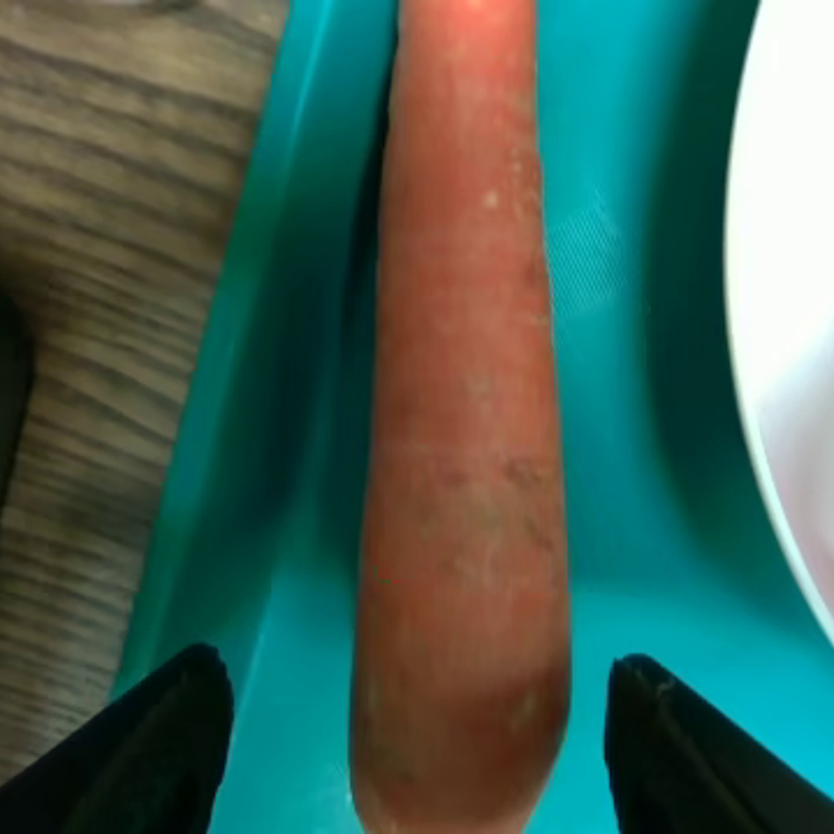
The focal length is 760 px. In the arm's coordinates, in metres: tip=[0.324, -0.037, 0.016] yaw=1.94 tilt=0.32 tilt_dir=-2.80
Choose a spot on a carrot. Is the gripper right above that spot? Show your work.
Carrot: pixel (462, 582)
Going straight down, the gripper lands at: (414, 685)
Offset right in the picture: about 0.004 m
Offset up in the picture: about 0.019 m
Picture right, in the arm's axes = (cos(yaw), sin(yaw)) = (cos(1.94), sin(1.94)) = (-0.361, 0.933)
Picture up, in the arm's axes = (-sin(yaw), cos(yaw)) = (-0.933, -0.361)
Move = offset right * picture right + offset up * picture up = 0.004 * (-0.361, 0.933) + 0.019 * (-0.933, -0.361) = (-0.019, -0.003) m
Goal = tip + move = (0.324, -0.037) + (-0.019, -0.003) = (0.305, -0.040) m
Length of the move = sqrt((-0.019)^2 + (-0.003)^2) = 0.019 m
Lined up (within 0.02 m)? 0.019 < 0.02, so yes
